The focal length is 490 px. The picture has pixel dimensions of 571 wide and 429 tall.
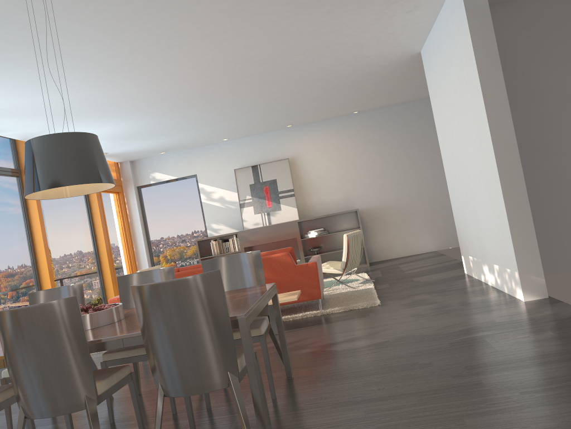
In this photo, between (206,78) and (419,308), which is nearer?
(419,308)

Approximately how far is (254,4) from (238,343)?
9.90 feet

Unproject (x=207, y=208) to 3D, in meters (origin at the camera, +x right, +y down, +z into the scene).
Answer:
(-1.72, -0.03, 10.85)

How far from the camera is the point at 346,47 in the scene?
20.2 ft

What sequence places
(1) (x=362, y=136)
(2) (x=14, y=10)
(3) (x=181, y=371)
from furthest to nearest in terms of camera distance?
(1) (x=362, y=136)
(2) (x=14, y=10)
(3) (x=181, y=371)

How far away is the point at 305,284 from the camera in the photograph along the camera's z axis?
580 cm

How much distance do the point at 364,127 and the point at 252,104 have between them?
328cm

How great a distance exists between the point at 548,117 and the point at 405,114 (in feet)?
16.1

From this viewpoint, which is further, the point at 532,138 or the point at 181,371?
the point at 532,138

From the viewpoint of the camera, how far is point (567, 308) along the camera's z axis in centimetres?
413

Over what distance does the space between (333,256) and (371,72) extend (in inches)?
165

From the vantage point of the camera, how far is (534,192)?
5.61m

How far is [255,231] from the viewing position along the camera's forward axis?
10.0 metres

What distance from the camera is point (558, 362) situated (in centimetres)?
298

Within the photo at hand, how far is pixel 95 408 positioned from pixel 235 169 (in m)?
8.31

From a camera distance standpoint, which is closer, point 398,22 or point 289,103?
point 398,22

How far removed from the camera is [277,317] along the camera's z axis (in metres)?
3.65

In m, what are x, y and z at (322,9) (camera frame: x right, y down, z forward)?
(0.37, -1.99, 4.90)

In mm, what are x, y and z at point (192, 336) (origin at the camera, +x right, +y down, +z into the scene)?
(-447, 608, 2383)

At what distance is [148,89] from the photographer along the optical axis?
6.34m

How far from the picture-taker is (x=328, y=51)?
6.18 meters

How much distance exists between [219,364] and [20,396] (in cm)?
107

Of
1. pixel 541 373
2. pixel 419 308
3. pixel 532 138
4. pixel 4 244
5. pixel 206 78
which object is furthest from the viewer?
pixel 4 244
